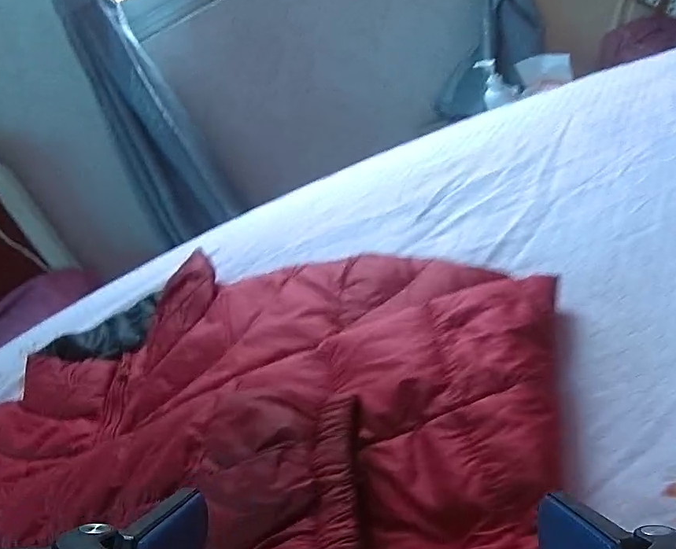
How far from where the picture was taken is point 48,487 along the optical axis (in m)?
0.307

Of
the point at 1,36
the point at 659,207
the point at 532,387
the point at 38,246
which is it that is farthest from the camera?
the point at 38,246

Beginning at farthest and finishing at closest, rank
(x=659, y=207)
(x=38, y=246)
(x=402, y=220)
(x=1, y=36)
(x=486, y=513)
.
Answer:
(x=38, y=246) > (x=1, y=36) > (x=402, y=220) > (x=659, y=207) > (x=486, y=513)

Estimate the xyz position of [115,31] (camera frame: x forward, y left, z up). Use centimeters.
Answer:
(108.0, 46.0, 51.3)

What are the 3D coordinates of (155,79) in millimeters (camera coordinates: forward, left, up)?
(1178, 394, 429)

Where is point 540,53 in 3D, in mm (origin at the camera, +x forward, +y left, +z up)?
(1198, -441, 509)

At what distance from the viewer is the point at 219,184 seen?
4.340ft

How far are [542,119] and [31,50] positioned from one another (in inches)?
49.19

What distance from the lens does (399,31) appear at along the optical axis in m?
1.300

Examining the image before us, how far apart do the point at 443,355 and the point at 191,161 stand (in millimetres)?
1088

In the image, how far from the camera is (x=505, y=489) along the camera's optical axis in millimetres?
196

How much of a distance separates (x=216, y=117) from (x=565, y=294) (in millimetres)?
1208

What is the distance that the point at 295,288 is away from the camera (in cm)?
36.6

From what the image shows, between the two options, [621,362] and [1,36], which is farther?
[1,36]

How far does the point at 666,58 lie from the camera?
460 millimetres

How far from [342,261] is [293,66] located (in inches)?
42.29

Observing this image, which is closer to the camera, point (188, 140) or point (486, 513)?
point (486, 513)

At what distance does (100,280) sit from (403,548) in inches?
58.96

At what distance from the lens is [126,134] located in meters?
1.186

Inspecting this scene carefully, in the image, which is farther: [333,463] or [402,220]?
[402,220]

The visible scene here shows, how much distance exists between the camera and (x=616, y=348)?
0.814 ft

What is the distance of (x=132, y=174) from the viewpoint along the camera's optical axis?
1256 mm

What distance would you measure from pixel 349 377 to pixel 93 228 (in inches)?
53.56
